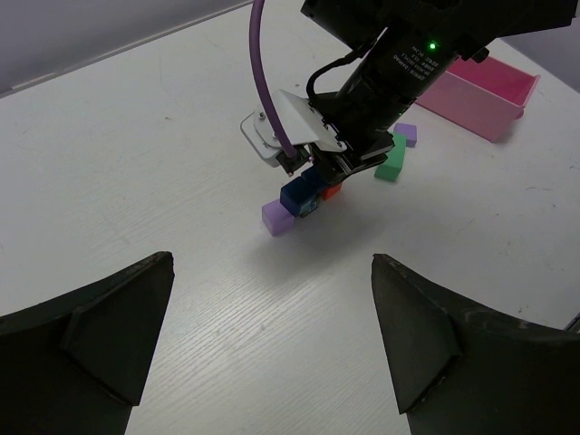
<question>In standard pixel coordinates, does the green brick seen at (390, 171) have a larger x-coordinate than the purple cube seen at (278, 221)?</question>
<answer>Yes</answer>
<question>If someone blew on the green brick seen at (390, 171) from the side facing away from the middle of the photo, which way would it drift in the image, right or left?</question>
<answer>Left</answer>
